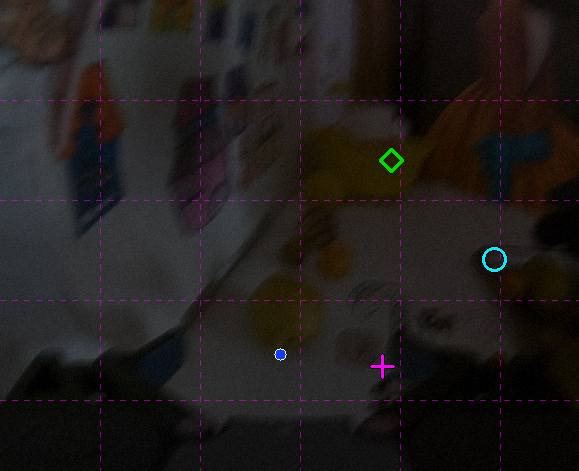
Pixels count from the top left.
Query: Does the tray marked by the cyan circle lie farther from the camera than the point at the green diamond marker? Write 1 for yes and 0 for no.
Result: 0
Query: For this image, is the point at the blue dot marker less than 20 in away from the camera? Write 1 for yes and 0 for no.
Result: 1
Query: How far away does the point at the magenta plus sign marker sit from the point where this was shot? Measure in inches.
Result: 9 in
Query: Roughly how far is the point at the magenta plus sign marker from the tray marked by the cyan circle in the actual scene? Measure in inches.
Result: 10 in
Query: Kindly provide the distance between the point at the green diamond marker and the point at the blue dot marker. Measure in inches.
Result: 13 in
